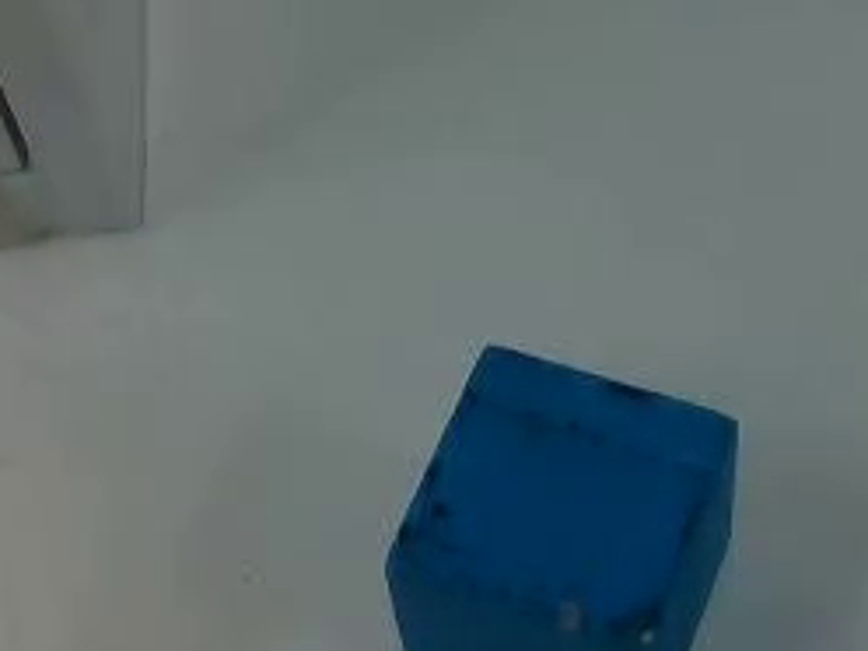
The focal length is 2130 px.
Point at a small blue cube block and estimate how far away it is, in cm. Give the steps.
Location: (561, 544)
Opposite edges: (417, 494), (709, 591)
Size in pixels = √((709 - 417)² + (591 - 494)²) = 308 px
Physical size ≈ 5.9 cm
Distance = focal length · physical size / size in pixels = 2130 · 5.9 / 308 = 40.8 cm
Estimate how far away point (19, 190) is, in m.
0.451
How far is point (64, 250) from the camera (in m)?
0.467
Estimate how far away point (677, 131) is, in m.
0.483
